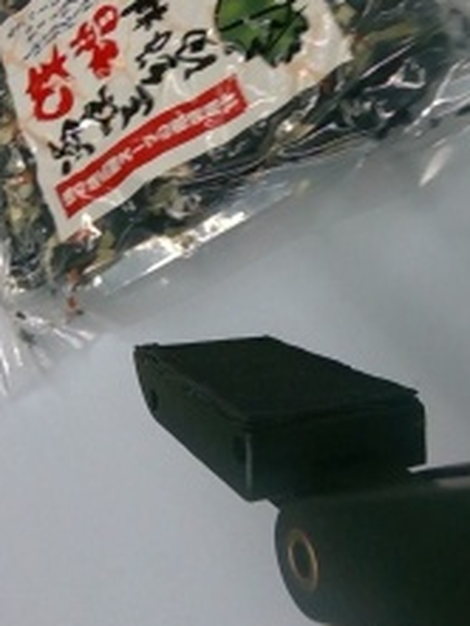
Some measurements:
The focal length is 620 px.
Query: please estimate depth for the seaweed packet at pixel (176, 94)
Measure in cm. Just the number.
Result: 19.1
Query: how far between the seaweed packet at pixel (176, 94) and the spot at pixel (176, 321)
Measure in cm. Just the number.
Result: 7.6
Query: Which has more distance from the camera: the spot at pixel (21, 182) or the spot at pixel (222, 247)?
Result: spot at pixel (21, 182)
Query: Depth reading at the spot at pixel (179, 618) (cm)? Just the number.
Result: 21.4
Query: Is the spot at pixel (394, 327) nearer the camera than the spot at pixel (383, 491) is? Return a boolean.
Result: False
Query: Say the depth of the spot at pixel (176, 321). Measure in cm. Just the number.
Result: 21.3
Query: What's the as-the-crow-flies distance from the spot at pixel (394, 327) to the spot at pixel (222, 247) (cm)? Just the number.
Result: 5.7
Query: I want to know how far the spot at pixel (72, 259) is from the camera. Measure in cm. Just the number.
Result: 21.4
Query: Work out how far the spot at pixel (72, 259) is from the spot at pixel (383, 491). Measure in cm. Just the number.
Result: 16.9
